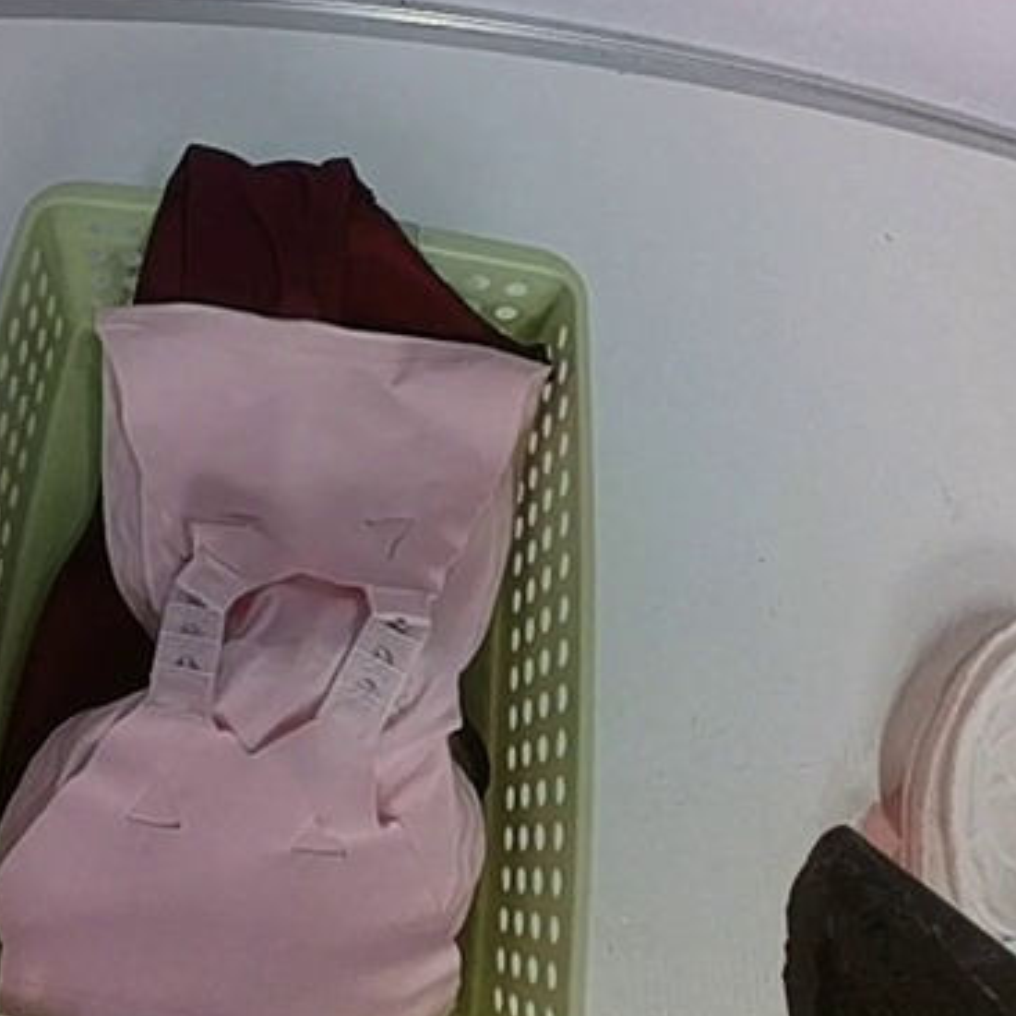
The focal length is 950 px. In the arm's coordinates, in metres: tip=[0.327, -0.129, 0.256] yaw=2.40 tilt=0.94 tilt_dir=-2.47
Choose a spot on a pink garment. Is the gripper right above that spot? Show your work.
Pink garment: at (242, 851)
Where the gripper would land: (266, 878)
Offset right in the image ≈ -0.007 m
Offset up in the image ≈ 0.008 m
Image right, in the arm's axes = (cos(yaw), sin(yaw)) = (cos(2.40), sin(2.40)) = (-0.737, 0.675)
Image up, in the arm's axes = (-sin(yaw), cos(yaw)) = (-0.675, -0.737)
Move = offset right × image right + offset up × image up = -0.007 × (-0.737, 0.675) + 0.008 × (-0.675, -0.737) = (0.000, -0.011) m
Target = tip + move = (0.327, -0.129) + (0.000, -0.011) = (0.327, -0.140) m
Distance to move = √(0.000² + (-0.011)²) = 0.011 m
Lined up (within 0.02 m)? 0.011 < 0.02, so yes
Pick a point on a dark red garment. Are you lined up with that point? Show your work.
Dark red garment: at (286, 236)
Where the gripper would land: (266, 878)
Offset right in the image ≈ -0.005 m, ignoring height (the point only appears right of the landing spot because of the viewpoint)
Offset up in the image ≈ 0.205 m
Image right, in the arm's axes = (cos(yaw), sin(yaw)) = (cos(2.40), sin(2.40)) = (-0.737, 0.675)
Image up, in the arm's axes = (-sin(yaw), cos(yaw)) = (-0.675, -0.737)
Move = offset right × image right + offset up × image up = -0.005 × (-0.737, 0.675) + 0.205 × (-0.675, -0.737) = (-0.135, -0.154) m
Target = tip + move = (0.327, -0.129) + (-0.135, -0.154) = (0.192, -0.283) m
Distance to move = √((-0.135)² + (-0.154)²) = 0.205 m
Lined up (within 0.02 m)? 0.205 ≥ 0.02, so no
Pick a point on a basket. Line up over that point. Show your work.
Basket: at (20, 485)
Where the gripper would land: (266, 878)
Offset right in the image ≈ -0.095 m
Offset up in the image ≈ 0.135 m
Image right, in the arm's axes = (cos(yaw), sin(yaw)) = (cos(2.40), sin(2.40)) = (-0.737, 0.675)
Image up, in the arm's axes = (-sin(yaw), cos(yaw)) = (-0.675, -0.737)
Move = offset right × image right + offset up × image up = -0.095 × (-0.737, 0.675) + 0.135 × (-0.675, -0.737) = (-0.021, -0.164) m
Target = tip + move = (0.327, -0.129) + (-0.021, -0.164) = (0.306, -0.293) m
Distance to move = √((-0.021)² + (-0.164)²) = 0.165 m
Lined up before the move (within 0.02 m)? 0.165 ≥ 0.02, so no
